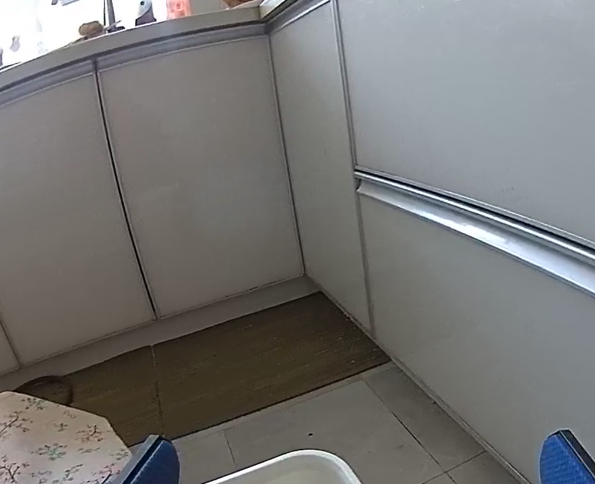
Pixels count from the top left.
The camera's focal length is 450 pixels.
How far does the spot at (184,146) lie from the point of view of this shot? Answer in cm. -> 99.3 cm
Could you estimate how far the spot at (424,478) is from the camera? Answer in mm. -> 586 mm
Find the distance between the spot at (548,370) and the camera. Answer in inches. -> 15.0 in
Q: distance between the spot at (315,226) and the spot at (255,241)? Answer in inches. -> 7.3 in
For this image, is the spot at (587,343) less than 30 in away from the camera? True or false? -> true
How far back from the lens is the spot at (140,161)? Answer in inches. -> 38.2 in
